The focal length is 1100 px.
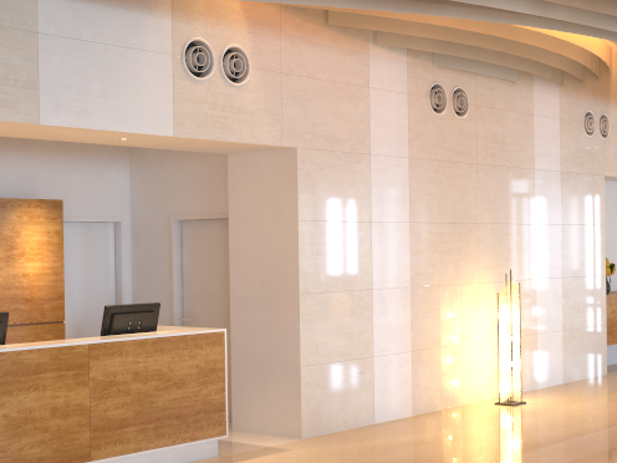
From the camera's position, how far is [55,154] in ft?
36.7

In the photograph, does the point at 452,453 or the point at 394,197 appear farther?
the point at 394,197

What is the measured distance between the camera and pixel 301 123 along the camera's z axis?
995 centimetres

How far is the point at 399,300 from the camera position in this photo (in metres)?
10.9

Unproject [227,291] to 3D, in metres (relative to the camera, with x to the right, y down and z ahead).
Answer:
(-0.79, 0.59, 10.96)

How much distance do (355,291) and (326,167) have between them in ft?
3.99

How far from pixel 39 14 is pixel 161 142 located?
66.0 inches

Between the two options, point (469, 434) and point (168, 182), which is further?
point (168, 182)

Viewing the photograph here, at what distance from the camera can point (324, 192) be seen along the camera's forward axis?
10.1 metres

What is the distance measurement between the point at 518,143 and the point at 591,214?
190 cm

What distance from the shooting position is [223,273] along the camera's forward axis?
36.1 ft

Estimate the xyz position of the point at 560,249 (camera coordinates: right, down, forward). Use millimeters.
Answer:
(3071, 218, 13241)

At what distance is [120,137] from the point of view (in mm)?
8935

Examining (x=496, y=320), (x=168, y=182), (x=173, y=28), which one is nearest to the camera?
(x=173, y=28)

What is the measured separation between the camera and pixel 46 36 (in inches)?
318

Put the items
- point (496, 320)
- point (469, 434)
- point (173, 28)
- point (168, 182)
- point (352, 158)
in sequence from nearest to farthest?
point (173, 28), point (469, 434), point (352, 158), point (168, 182), point (496, 320)

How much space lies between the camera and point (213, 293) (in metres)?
11.1

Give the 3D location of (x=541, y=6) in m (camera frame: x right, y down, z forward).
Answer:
(1.83, -1.77, 8.58)

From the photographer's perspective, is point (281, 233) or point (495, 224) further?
point (495, 224)

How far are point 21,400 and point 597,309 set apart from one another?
8.31 metres

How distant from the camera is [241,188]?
10381mm

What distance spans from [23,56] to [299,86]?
2756 mm

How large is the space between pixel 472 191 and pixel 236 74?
343 cm
